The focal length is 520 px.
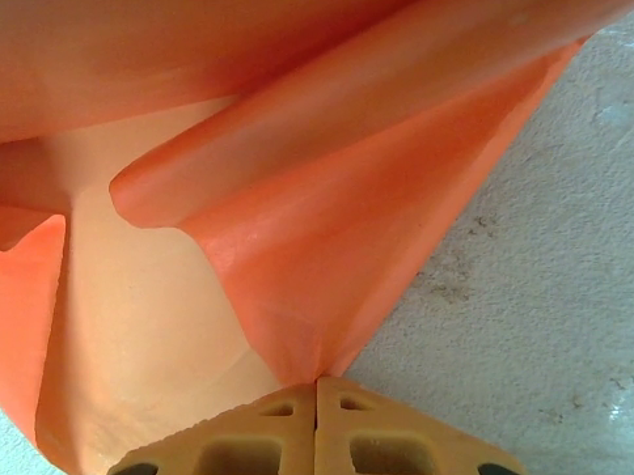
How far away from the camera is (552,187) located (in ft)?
0.26

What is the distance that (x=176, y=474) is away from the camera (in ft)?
0.21

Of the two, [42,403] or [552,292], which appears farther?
[42,403]

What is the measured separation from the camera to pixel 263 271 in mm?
92

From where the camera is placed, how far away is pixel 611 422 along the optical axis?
0.08 m

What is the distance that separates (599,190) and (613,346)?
25 millimetres

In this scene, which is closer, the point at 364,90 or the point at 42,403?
the point at 364,90

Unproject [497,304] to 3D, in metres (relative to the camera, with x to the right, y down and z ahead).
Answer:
(0.030, 0.011, 0.085)

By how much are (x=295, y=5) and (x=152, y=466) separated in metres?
0.07

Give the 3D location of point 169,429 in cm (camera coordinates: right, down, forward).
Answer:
(-3.0, 3.9, 10.5)

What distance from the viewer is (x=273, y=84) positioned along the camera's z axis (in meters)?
0.08

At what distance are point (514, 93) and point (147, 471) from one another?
0.236 ft

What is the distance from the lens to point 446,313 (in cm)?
8.7

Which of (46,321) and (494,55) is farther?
(46,321)

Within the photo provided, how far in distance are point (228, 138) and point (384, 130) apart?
0.02 metres

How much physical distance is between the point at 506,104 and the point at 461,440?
4.9 centimetres

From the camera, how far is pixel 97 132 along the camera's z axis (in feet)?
0.31

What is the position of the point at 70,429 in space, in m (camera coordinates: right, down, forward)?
(-0.052, 0.041, 0.110)

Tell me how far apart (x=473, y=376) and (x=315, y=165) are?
45mm

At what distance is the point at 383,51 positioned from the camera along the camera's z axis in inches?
2.80

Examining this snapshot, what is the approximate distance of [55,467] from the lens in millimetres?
115
